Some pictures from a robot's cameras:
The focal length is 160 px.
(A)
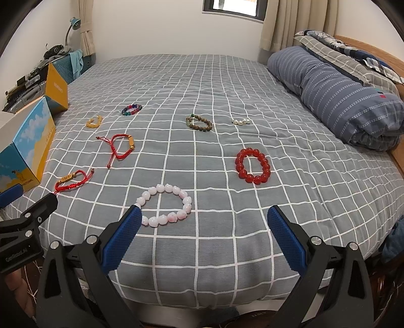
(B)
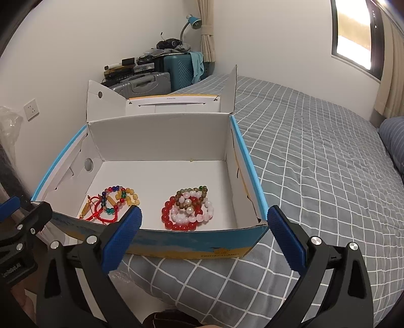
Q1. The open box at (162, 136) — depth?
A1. Its depth is about 13 inches.

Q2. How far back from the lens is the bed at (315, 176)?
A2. Looks like 13 inches.

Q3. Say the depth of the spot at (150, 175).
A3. 13 inches or so.

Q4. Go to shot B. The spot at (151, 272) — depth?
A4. Depth: 7 inches.

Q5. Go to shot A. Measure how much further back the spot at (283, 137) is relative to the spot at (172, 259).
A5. 8 inches.

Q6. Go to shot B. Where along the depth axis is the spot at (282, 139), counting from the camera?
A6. It's about 19 inches away.

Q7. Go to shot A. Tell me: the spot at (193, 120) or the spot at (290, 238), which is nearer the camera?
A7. The spot at (290, 238), by the look of it.

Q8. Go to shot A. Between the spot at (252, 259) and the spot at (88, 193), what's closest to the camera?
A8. the spot at (252, 259)

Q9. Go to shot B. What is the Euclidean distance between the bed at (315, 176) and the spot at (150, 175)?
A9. roughly 16 inches

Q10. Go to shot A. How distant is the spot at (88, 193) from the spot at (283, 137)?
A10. Somewhere around 16 inches.

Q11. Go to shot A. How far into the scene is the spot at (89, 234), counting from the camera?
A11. I'd estimate 6 inches.

